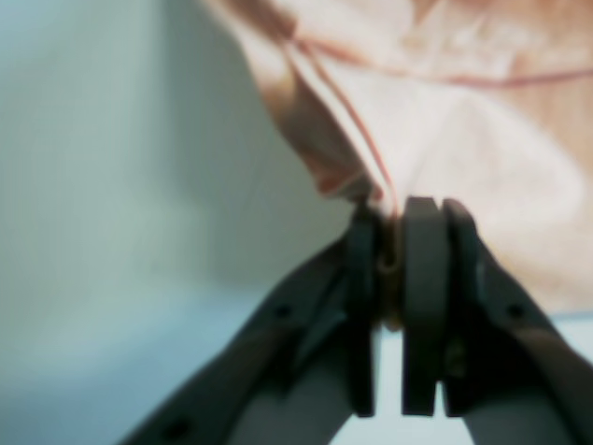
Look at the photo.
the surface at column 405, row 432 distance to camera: 6.2 inches.
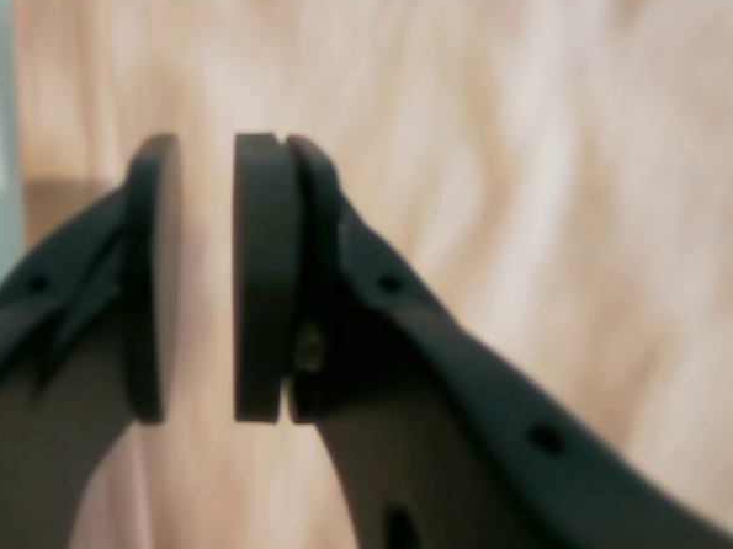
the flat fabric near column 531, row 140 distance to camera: 6.2 inches.
